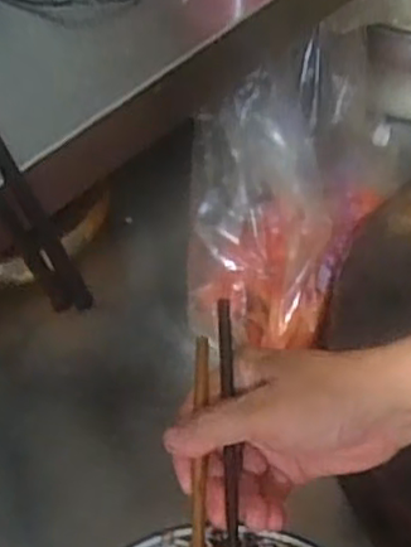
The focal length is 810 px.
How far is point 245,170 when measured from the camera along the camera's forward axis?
60.6 centimetres

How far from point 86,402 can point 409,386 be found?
283mm

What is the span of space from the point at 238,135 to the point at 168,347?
0.604 feet

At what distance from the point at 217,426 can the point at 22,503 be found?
0.735 ft

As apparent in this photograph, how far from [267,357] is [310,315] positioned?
168 mm

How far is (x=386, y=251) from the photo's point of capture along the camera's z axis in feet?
2.03

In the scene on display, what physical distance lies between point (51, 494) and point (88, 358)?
112mm

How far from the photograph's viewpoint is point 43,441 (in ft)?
2.02

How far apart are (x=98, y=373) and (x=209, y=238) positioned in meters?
0.14

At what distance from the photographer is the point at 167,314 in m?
0.68

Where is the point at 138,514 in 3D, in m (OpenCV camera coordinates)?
(-0.048, 0.173, 0.571)

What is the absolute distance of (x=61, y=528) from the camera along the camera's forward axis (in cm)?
56.5

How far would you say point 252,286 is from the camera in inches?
24.56

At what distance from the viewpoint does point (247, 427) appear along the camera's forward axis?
0.43 meters

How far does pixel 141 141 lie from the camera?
0.58 meters

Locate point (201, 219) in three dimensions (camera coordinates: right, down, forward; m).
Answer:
(-0.003, -0.039, 0.608)

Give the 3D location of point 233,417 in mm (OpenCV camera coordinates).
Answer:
(15, 78, 432)

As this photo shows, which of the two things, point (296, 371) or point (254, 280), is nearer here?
point (296, 371)

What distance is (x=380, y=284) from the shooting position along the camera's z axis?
1.969 feet
